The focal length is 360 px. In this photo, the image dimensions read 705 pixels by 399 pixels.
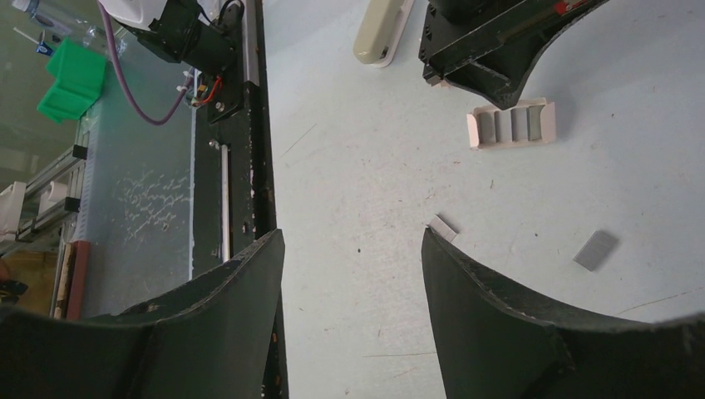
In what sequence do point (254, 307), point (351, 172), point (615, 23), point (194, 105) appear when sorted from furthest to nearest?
1. point (194, 105)
2. point (351, 172)
3. point (615, 23)
4. point (254, 307)

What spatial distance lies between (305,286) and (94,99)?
0.746 m

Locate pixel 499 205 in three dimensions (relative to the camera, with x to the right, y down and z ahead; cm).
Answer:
(11.7, 0.5, 29.2)

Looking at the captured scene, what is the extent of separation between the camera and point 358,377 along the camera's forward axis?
1.061 feet

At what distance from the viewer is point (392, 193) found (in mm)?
348

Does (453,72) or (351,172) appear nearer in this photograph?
(453,72)

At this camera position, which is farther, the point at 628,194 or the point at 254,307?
the point at 628,194

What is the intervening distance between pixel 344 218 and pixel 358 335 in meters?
0.115

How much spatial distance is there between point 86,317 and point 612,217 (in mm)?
758

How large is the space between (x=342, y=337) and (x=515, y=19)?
0.291m

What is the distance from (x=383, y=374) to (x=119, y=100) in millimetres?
763

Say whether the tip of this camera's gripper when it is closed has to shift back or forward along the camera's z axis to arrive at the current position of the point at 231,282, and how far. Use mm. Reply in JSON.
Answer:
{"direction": "back", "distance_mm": 58}

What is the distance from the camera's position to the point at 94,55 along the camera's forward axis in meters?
0.803

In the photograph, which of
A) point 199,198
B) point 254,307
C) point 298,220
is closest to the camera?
point 254,307

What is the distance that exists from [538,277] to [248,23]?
0.516m

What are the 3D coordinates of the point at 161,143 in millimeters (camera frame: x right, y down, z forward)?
(-329, -95, 604)

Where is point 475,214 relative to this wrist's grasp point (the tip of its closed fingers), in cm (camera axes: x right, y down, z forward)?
(10.2, -0.4, 15.1)

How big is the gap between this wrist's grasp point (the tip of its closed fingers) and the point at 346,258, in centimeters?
21.4

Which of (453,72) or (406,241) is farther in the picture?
(406,241)

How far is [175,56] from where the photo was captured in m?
0.468

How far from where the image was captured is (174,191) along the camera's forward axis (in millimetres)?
549

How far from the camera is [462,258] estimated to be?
0.367 feet

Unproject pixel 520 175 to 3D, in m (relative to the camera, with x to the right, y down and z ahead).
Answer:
(0.133, -0.019, 0.288)

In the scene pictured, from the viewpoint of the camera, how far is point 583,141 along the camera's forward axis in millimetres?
269

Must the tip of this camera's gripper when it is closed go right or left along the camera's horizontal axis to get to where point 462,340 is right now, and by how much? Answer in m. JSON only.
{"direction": "right", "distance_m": 0.030}

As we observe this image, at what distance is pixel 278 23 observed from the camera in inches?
20.14

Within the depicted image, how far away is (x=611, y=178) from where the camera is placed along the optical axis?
0.834ft
